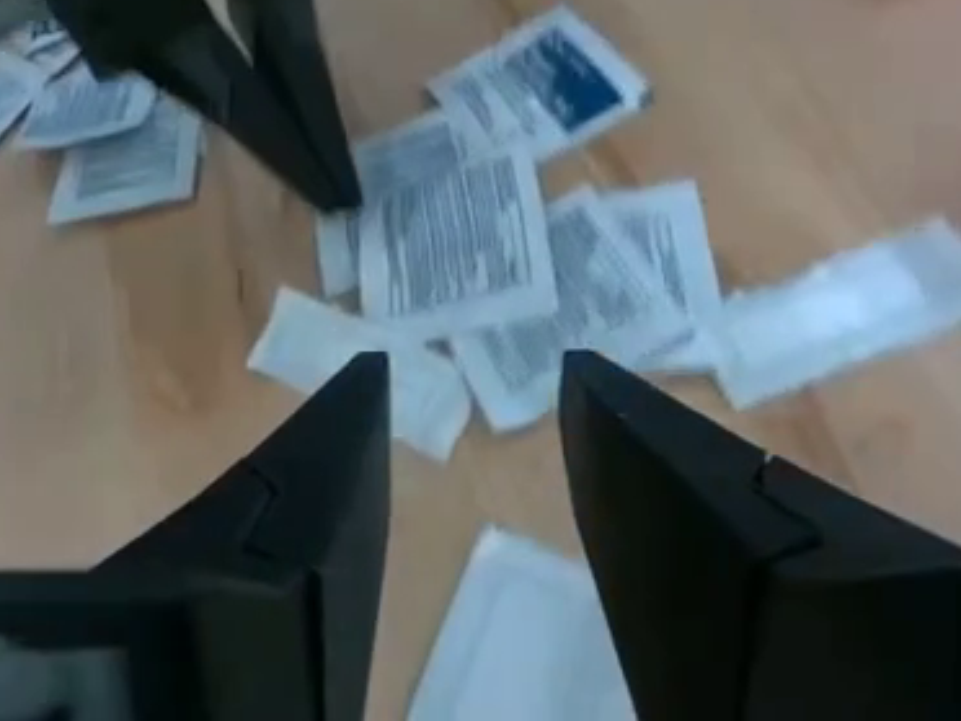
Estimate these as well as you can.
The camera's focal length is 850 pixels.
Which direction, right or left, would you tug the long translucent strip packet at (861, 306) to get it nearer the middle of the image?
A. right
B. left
B
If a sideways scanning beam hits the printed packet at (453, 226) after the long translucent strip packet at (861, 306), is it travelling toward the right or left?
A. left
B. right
A
